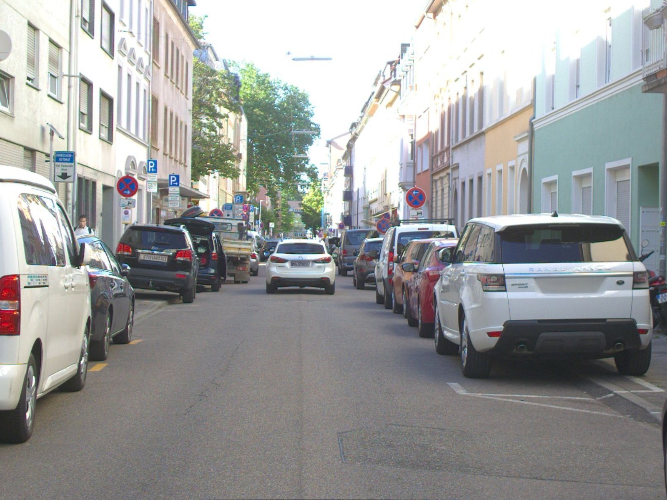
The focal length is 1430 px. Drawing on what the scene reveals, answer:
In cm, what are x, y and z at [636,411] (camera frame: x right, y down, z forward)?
(269, 143, 1274)

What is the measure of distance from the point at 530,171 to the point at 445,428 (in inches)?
1103

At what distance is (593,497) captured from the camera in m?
8.49

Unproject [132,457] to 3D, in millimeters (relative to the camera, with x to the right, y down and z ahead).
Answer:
(-1338, 1372, 9493)

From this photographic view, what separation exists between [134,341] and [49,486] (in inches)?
421

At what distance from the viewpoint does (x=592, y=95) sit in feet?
98.0

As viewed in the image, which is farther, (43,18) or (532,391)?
(43,18)

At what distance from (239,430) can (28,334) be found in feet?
6.31

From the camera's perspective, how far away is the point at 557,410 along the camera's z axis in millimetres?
12556

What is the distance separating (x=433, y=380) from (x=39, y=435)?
18.5 feet

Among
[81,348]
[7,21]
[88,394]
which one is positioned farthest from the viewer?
[7,21]

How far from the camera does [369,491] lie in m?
8.37

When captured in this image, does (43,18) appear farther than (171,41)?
No

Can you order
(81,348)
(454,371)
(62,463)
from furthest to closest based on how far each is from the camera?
(454,371) → (81,348) → (62,463)

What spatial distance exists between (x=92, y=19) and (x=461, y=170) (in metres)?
20.9

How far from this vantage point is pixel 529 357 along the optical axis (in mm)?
15091

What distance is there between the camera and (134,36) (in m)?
48.4

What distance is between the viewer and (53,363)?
10546 mm

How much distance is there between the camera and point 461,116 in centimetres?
5637

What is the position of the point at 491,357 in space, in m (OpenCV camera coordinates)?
(1.64, 1.11, 14.90)

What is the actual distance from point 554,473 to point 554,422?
258 cm

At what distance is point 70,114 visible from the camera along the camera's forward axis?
118 feet

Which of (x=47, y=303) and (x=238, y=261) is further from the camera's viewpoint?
(x=238, y=261)
